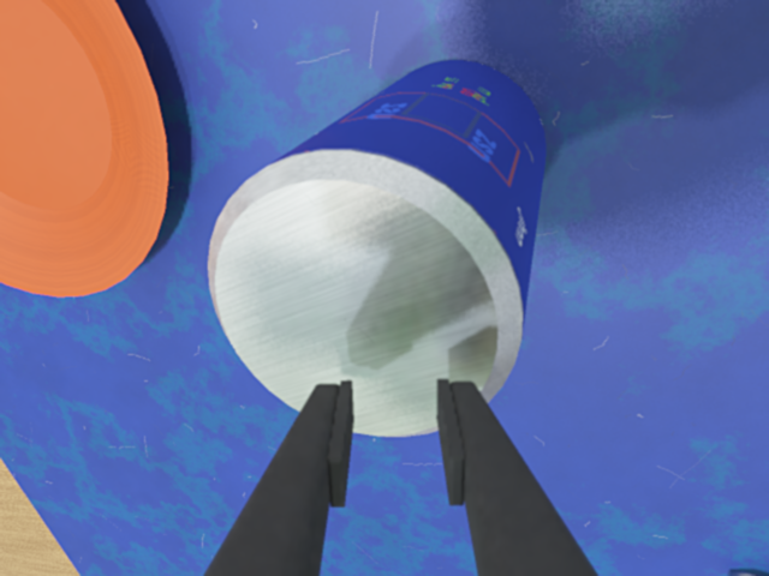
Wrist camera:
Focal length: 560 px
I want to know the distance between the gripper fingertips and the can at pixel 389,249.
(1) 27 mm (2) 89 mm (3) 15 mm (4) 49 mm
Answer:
(1) 27 mm
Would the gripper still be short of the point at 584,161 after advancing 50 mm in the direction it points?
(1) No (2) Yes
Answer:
(2) Yes
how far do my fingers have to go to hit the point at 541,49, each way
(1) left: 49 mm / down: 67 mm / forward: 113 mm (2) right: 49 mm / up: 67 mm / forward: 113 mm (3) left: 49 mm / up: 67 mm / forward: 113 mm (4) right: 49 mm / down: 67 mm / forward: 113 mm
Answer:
(2) right: 49 mm / up: 67 mm / forward: 113 mm
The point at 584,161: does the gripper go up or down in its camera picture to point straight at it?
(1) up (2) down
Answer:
(1) up
